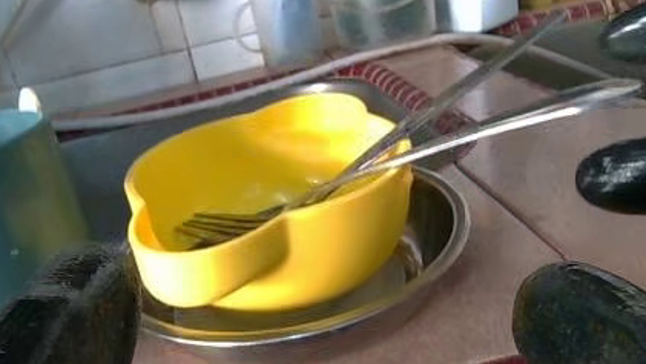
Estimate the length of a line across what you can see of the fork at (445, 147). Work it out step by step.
True size ≈ 17.7 cm
Edges: (187, 235), (641, 82)
Size in pixels = √((641 − 187)² + (235 − 82)²) = 479 px
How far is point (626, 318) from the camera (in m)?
0.077
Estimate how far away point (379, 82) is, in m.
0.566
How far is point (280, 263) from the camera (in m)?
0.200
